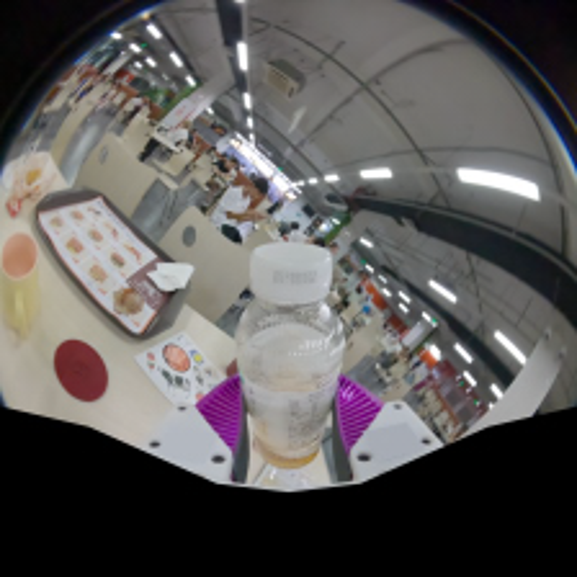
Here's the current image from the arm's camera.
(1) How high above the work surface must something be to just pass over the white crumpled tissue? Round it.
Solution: about 4 centimeters
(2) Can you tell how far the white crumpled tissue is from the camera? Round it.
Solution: about 46 centimeters
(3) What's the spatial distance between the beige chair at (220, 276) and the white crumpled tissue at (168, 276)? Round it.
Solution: about 32 centimeters
